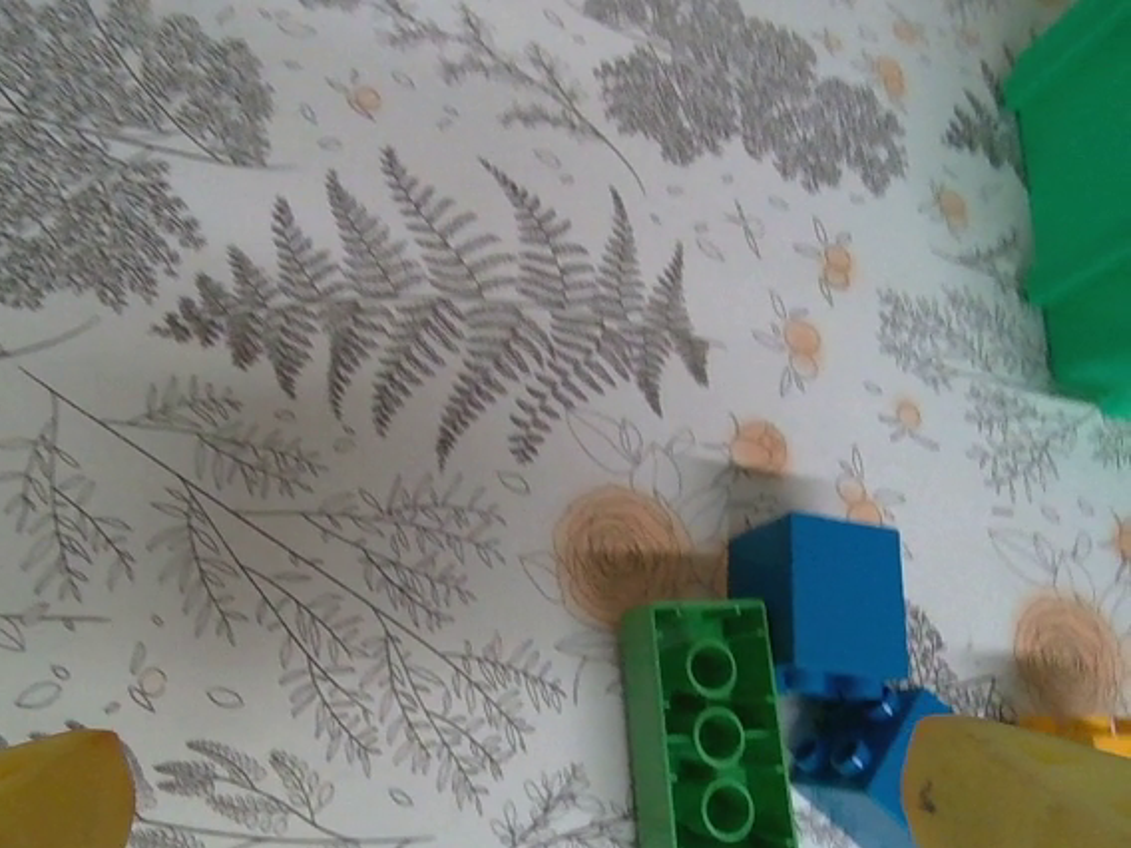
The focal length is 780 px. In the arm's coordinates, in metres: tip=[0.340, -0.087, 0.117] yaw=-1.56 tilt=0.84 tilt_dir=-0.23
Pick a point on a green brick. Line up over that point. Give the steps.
Green brick: at (717, 741)
Spot straight below the gripper: (408, 764)
Error right in the image: about 0.073 m
Error up in the image: about 0.004 m
Image right, in the arm's axes = (cos(yaw), sin(yaw)) = (cos(-1.56), sin(-1.56)) = (0.011, -1.000)
Image up, in the arm's axes = (-sin(yaw), cos(yaw)) = (1.000, 0.011)
Move = error right * image right + error up * image up = 0.073 * (0.011, -1.000) + 0.004 * (1.000, 0.011) = (0.005, -0.073) m
Goal = tip + move = (0.340, -0.087) + (0.005, -0.073) = (0.345, -0.160) m
Length of the move = sqrt(0.005^2 + (-0.073)^2) = 0.073 m
Already lined up (within 0.02 m)? 0.073 >= 0.02, so no
